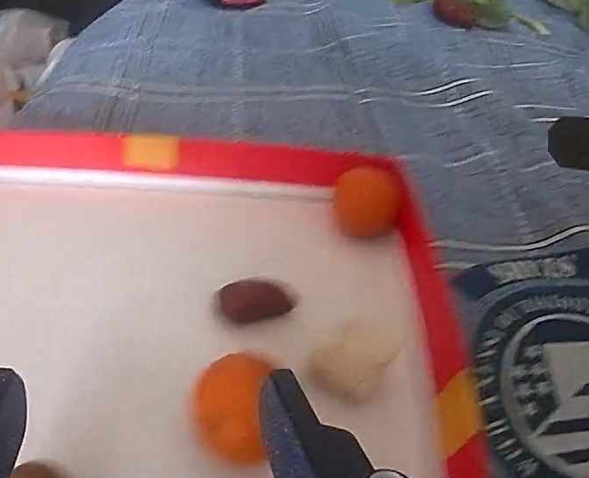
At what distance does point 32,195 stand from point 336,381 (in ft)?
0.57

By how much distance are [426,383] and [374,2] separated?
0.44 m

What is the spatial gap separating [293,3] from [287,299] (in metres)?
0.38

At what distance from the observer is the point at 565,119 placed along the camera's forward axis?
182 mm

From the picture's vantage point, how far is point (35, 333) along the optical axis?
0.18 meters

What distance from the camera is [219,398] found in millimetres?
147

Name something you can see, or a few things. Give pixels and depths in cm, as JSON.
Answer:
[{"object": "red-rimmed tray", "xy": [431, 252], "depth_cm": 21.4}]

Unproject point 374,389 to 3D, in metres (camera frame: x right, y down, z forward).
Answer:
(0.031, 0.054, 0.191)

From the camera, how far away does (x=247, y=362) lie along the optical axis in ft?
0.51

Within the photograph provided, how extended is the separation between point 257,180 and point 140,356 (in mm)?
115

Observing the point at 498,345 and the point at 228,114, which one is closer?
the point at 498,345

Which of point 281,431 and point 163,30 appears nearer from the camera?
point 281,431

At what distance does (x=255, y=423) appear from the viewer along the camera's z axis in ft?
0.48

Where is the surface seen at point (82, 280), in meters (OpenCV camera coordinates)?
(-0.087, 0.018, 0.210)

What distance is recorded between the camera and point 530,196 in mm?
293

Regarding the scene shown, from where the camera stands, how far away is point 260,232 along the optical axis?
24.9 cm

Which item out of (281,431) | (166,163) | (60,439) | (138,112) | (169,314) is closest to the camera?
(281,431)

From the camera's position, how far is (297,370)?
0.19m
